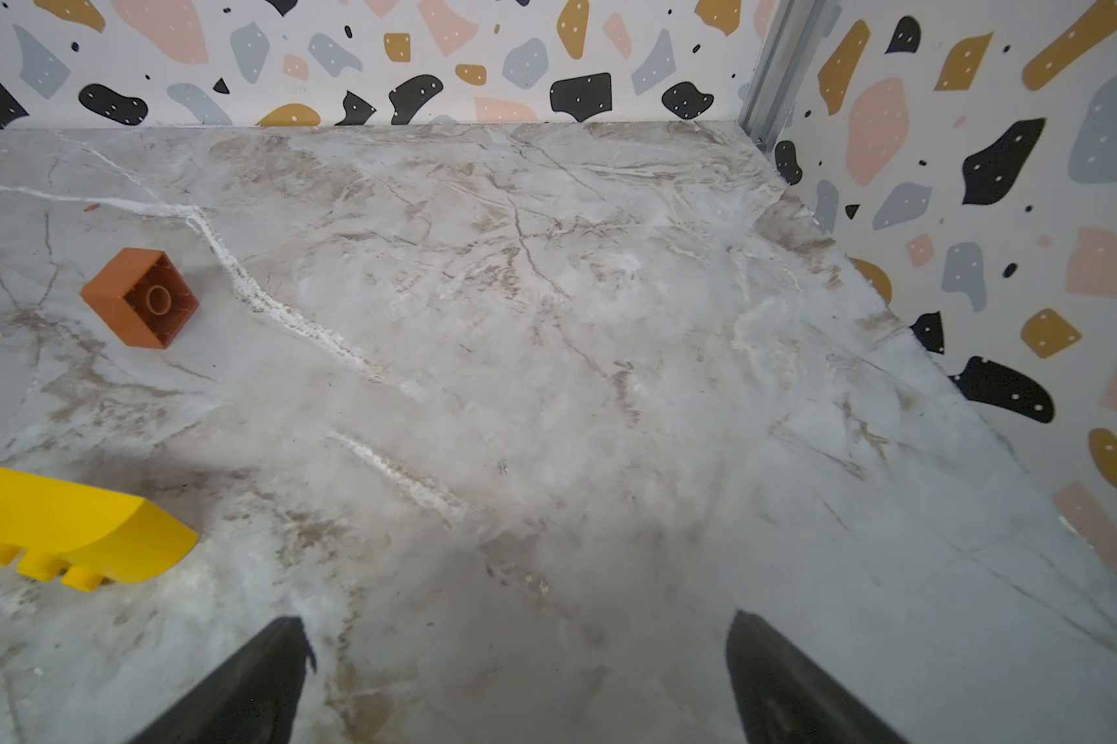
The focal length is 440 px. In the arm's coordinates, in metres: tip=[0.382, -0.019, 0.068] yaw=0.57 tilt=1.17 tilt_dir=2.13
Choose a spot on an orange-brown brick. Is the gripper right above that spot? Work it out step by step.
Orange-brown brick: at (139, 299)
Where the gripper would land: (517, 683)
Offset right in the picture ≈ -0.176 m
Offset up in the picture ≈ 0.133 m
Picture right, in the arm's axes = (cos(yaw), sin(yaw)) = (cos(0.57), sin(0.57)) = (0.842, 0.540)
Picture up, in the arm's axes = (-sin(yaw), cos(yaw)) = (-0.540, 0.842)
Move = offset right * picture right + offset up * picture up = -0.176 * (0.842, 0.540) + 0.133 * (-0.540, 0.842) = (-0.220, 0.017) m
New position = tip + move = (0.382, -0.019) + (-0.220, 0.017) = (0.162, -0.002) m
Distance to move = sqrt((-0.220)^2 + 0.017^2) = 0.221 m
Lined up (within 0.02 m)? 0.221 >= 0.02, so no
